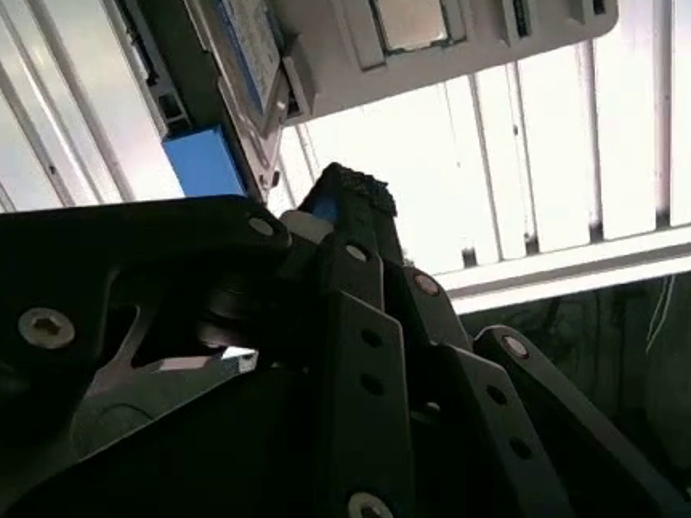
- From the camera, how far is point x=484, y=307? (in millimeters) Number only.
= 438
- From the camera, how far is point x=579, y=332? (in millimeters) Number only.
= 1497
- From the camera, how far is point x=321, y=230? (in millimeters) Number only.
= 134
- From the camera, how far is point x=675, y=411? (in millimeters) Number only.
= 1645
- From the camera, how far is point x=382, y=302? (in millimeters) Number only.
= 111
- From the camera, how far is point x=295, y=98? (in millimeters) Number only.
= 316
